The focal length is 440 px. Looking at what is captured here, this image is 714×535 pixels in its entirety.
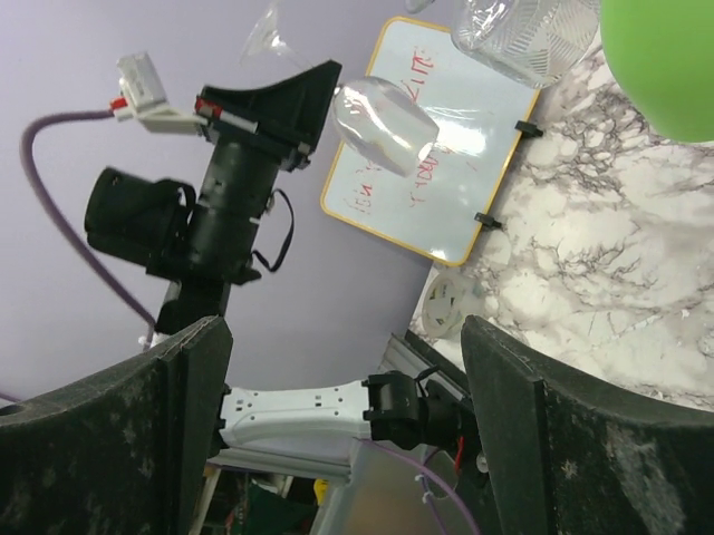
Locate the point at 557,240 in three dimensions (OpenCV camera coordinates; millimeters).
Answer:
(255, -39, 564)

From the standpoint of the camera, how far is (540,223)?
602mm

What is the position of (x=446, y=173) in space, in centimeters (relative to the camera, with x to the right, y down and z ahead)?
(13.9, -15.7, 70.6)

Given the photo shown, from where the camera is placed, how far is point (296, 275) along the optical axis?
825 millimetres

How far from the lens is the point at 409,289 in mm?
895

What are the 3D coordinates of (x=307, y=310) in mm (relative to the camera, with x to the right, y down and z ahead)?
(-102, 77, 844)

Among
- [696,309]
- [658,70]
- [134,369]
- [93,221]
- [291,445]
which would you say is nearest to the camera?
[134,369]

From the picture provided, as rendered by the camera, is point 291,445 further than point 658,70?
Yes

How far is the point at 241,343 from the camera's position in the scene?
820mm

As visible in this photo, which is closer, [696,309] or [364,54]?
[696,309]

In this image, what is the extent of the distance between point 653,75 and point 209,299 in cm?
34.2

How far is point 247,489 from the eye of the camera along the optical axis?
2407 millimetres

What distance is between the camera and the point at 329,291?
0.849 metres

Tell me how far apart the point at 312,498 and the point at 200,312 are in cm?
262.5

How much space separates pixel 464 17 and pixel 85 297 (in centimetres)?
72.2

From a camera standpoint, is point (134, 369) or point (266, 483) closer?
point (134, 369)

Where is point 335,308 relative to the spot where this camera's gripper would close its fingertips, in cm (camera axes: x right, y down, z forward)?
(-4.3, 5.4, 70.9)

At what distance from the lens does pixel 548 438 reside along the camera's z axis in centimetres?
7.9

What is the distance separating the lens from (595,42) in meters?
0.606

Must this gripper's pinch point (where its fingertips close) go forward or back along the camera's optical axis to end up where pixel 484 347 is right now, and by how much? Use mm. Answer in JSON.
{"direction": "back", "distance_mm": 29}

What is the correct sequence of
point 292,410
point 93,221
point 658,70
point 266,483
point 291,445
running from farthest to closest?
point 266,483 → point 291,445 → point 292,410 → point 93,221 → point 658,70

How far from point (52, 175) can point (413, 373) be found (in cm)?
67.9

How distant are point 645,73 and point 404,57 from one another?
1.867 ft

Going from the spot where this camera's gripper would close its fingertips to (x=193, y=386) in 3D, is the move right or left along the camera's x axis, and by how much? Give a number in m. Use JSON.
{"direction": "left", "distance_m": 0.039}

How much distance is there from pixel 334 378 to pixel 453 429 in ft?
1.127

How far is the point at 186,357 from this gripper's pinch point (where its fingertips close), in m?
0.054

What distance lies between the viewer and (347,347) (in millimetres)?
881
